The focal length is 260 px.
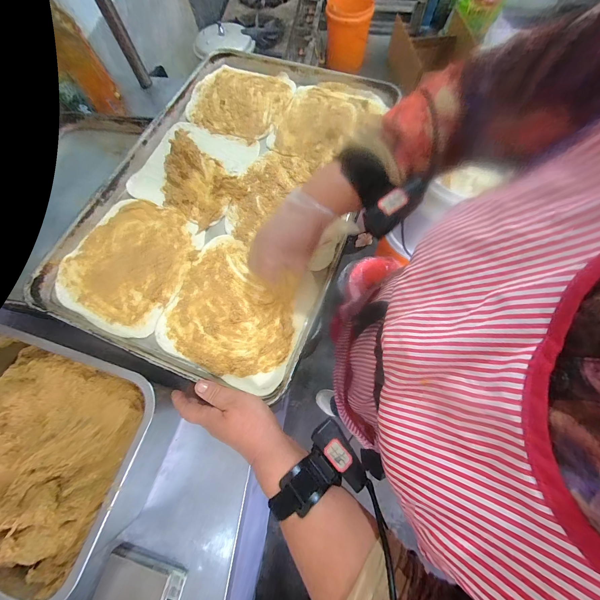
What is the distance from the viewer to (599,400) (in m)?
0.120

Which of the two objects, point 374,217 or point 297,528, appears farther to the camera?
point 374,217

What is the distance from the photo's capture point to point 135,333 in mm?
362

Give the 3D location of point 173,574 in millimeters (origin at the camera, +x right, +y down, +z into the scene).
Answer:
(-195, 422, 397)

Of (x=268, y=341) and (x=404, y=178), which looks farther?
(x=268, y=341)

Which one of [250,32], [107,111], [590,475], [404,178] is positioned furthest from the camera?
[250,32]

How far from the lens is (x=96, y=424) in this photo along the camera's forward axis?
0.384 meters

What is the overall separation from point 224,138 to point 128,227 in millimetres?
232

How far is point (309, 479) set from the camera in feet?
0.852

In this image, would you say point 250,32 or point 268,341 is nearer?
point 268,341

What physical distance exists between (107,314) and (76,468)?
230 millimetres

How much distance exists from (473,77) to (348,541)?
0.430 metres

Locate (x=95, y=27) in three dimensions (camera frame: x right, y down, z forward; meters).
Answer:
(-0.694, -0.923, 0.874)

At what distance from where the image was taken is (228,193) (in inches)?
16.91

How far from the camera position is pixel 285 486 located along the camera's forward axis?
247 millimetres

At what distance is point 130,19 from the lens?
104.2 cm

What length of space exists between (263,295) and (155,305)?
0.503ft

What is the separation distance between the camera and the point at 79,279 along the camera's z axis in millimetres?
390

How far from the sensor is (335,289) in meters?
1.170

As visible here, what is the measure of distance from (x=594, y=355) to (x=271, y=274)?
273 mm

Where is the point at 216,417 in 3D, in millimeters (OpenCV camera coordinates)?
(-91, 127, 280)

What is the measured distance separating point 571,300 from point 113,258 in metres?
0.510

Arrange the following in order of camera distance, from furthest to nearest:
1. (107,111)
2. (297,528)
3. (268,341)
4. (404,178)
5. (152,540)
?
(107,111)
(152,540)
(268,341)
(404,178)
(297,528)
